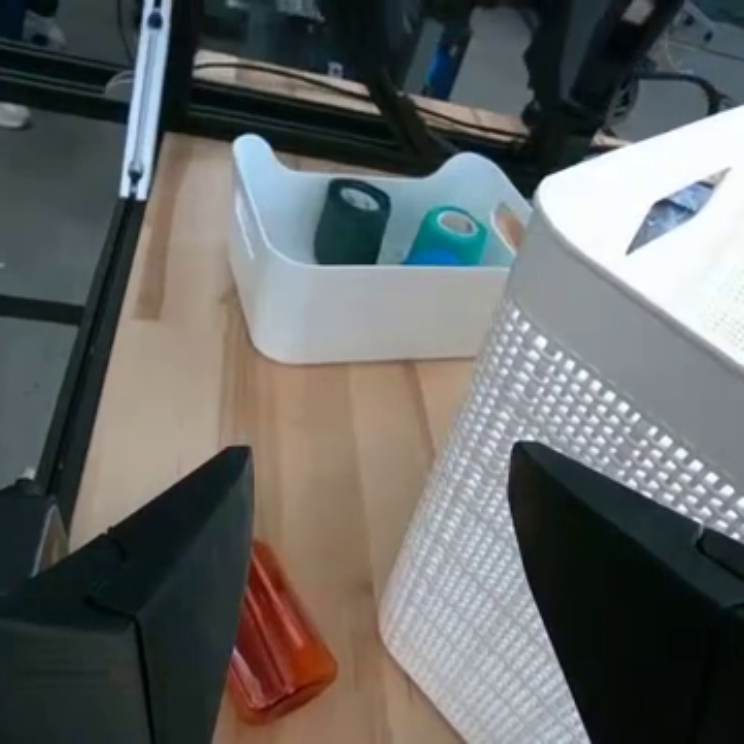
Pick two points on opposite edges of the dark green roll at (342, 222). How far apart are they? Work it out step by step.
True size ≈ 4.3 cm
Edges: (321, 217), (383, 234)
Size in pixels = √((383 − 321)² + (234 − 217)²) = 64 px
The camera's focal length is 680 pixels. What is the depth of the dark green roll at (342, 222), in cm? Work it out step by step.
Distance = focal length × true size / size in pixels = 680 × 4.3 / 64 = 45.7 cm
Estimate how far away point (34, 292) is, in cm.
148.4
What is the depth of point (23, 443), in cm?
121.8
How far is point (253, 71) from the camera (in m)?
0.663
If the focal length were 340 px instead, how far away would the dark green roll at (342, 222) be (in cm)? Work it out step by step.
Distance = focal length × true size / size in pixels = 340 × 4.3 / 64 = 22.8 cm
